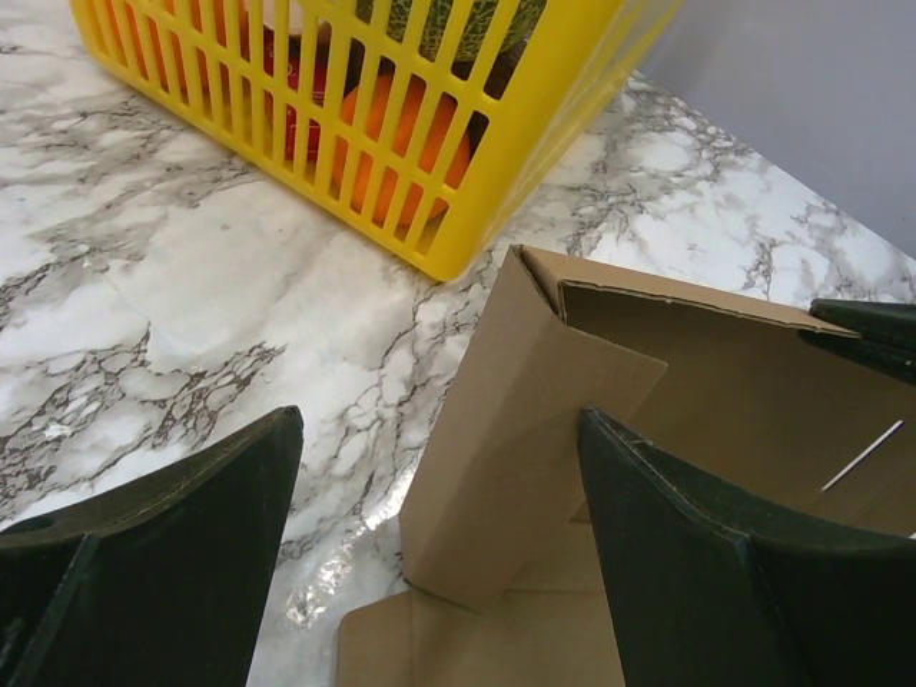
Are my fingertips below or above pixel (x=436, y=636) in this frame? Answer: Above
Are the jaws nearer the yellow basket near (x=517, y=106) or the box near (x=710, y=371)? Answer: The box
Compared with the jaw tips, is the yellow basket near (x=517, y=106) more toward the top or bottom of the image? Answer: Top
